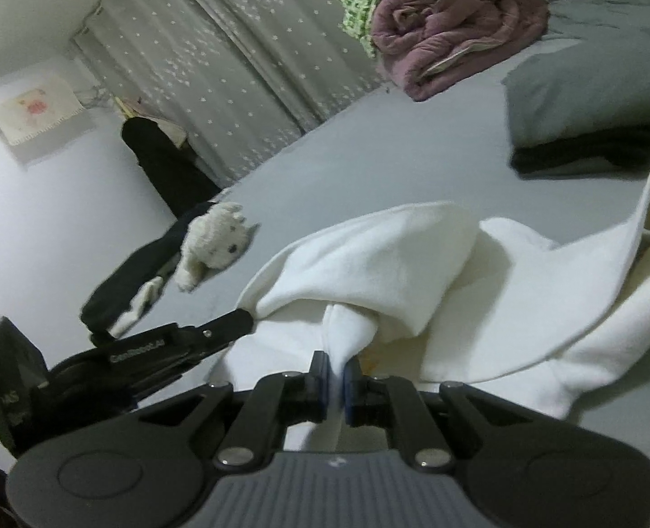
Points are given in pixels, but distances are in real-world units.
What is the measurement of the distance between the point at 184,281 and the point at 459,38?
85.9 cm

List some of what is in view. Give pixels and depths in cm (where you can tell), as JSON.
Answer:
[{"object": "pale grey bed sheet", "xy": [378, 160], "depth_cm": 58.3}, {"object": "dark garment", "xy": [125, 286], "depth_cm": 93.3}, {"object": "white garment", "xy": [446, 295]}]

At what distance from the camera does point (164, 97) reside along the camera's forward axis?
83.19 inches

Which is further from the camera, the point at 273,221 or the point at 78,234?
the point at 78,234

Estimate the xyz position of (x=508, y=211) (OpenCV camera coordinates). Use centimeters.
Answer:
(16.7, -5.0, 27.3)

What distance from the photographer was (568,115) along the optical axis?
8.23 inches

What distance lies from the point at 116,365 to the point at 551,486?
16.2 cm

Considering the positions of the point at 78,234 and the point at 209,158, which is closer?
the point at 78,234

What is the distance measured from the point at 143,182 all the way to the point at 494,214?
2544 mm

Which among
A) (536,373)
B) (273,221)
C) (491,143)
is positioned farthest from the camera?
(273,221)

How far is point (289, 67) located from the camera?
195.8cm

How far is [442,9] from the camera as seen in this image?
59.8 cm

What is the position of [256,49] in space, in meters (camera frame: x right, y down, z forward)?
(-0.462, -1.430, 1.880)

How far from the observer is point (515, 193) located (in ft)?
0.925

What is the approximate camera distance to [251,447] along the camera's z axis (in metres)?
0.058

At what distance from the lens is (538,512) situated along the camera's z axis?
1.34 inches

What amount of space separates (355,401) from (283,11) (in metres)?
2.373

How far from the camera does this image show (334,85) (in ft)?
6.595
